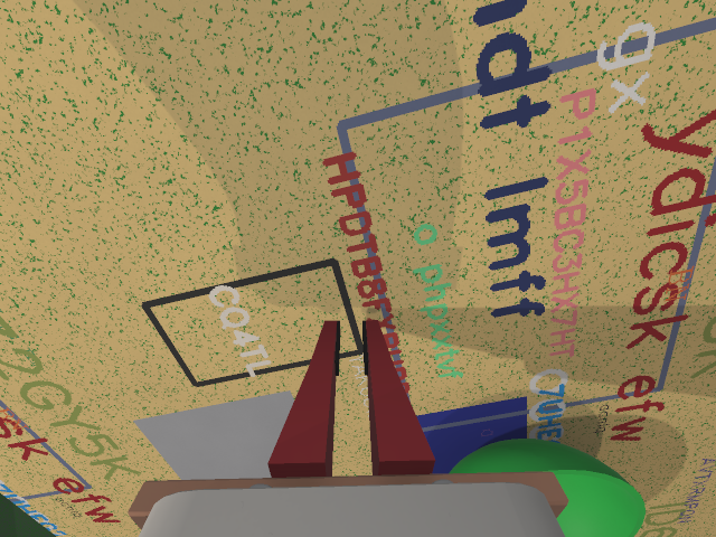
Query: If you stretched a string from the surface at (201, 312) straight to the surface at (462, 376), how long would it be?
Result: It's about 12.2 cm.
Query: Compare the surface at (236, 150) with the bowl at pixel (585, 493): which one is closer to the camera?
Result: The closer one is the surface at (236, 150).
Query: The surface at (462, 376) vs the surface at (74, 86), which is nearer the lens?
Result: The surface at (74, 86) is in front.
